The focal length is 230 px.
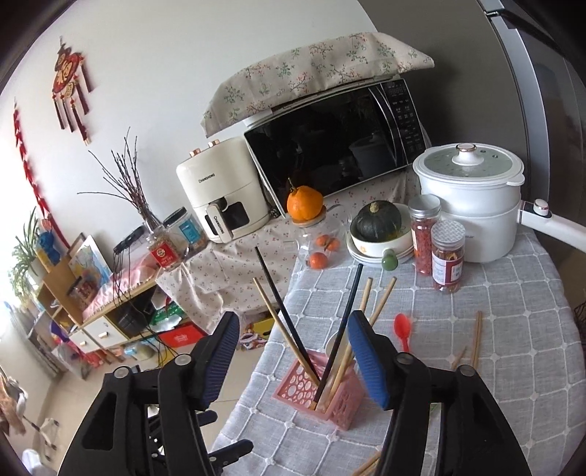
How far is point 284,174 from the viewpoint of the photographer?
1.721ft

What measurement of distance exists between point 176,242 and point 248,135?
430 millimetres

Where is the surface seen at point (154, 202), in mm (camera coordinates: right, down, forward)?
(-611, -242, 829)

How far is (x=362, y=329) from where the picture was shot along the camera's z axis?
10.0 centimetres

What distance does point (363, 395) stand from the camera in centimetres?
26.4

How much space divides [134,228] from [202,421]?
3.293 ft

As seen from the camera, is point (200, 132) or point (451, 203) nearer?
point (451, 203)

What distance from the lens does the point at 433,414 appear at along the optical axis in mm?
194

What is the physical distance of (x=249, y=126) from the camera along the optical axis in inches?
18.11

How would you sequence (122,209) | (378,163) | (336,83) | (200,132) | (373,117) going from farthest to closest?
(122,209)
(200,132)
(378,163)
(373,117)
(336,83)

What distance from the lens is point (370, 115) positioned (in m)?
0.448

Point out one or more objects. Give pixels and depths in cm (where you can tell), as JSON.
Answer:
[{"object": "holder", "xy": [293, 388], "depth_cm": 24.7}, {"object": "green squash", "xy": [377, 220], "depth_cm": 41.8}, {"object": "standing chopsticks", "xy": [286, 330]}, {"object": "red spoon", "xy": [403, 328], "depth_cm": 31.6}, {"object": "white cooker", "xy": [473, 205], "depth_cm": 26.2}]

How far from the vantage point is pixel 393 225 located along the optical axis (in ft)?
1.345

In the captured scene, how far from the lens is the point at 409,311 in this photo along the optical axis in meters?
0.340

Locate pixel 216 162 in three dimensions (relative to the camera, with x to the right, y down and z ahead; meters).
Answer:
(-0.212, -0.260, 0.550)

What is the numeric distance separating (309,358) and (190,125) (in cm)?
87.0

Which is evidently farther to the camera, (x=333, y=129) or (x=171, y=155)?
(x=171, y=155)

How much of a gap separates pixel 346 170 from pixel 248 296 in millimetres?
491
